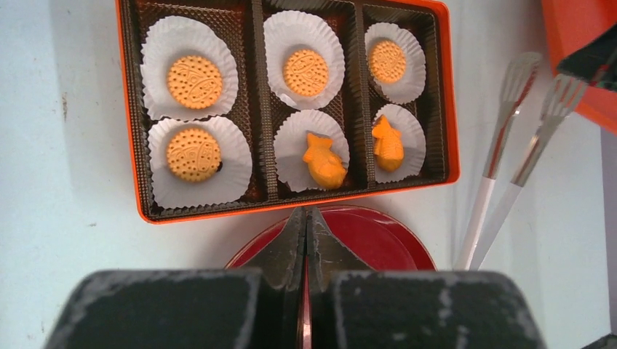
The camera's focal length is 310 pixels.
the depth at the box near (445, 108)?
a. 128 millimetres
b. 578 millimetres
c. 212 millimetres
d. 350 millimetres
d
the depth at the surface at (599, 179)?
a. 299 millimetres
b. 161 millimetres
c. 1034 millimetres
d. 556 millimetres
d
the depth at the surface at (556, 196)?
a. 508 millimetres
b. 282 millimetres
a
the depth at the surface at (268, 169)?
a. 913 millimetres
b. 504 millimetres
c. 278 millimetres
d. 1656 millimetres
c
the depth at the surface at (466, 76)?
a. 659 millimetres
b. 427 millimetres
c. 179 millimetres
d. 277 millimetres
b
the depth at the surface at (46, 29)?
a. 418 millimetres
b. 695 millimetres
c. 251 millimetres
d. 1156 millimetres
c
